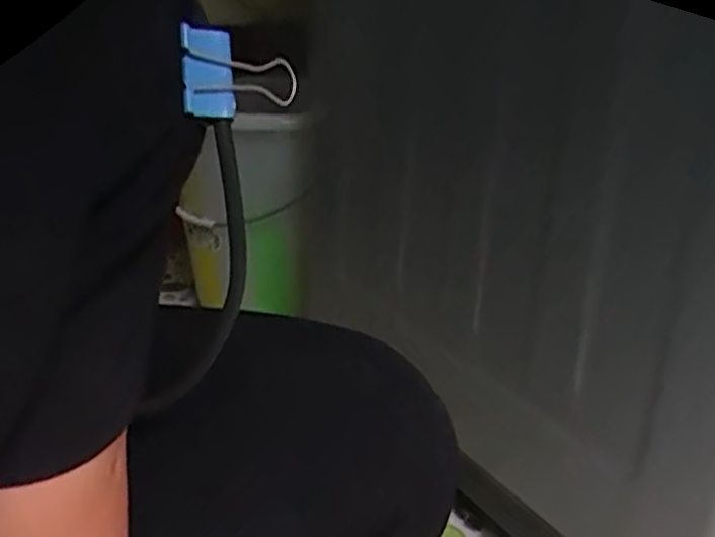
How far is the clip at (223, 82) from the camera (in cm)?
22.0
